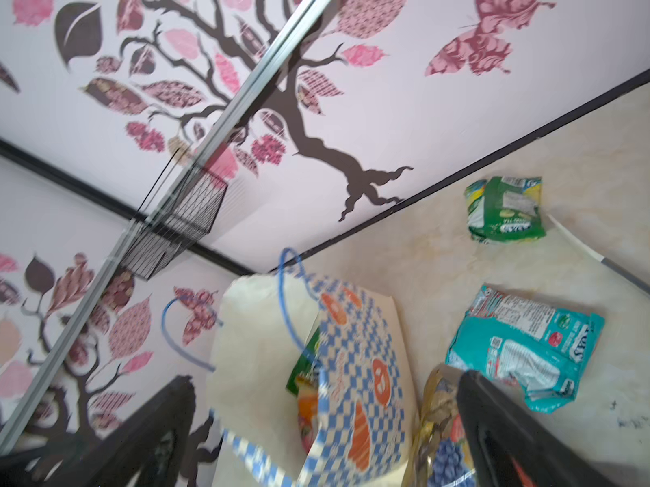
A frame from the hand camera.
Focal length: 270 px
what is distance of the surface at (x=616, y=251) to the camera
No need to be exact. About 35 cm from the camera.
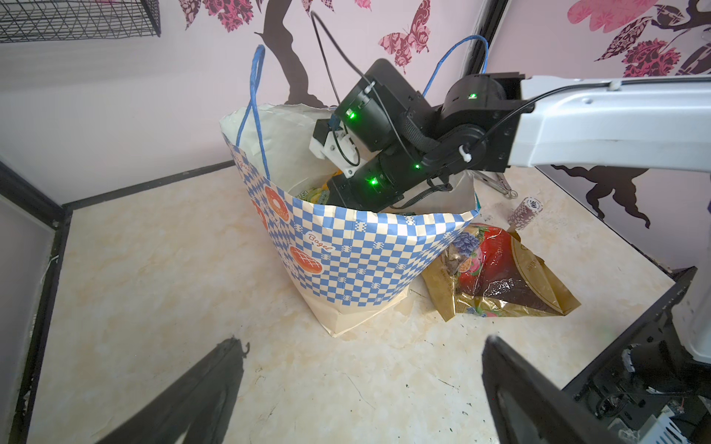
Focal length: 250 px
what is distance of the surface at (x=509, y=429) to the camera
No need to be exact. About 8 cm from the camera.
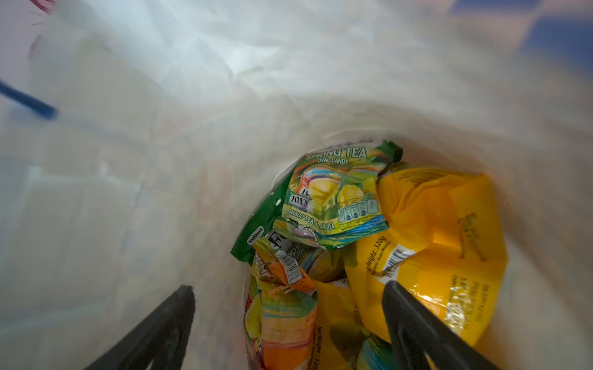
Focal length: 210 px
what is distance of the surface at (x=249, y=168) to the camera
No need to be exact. About 20 cm from the camera.
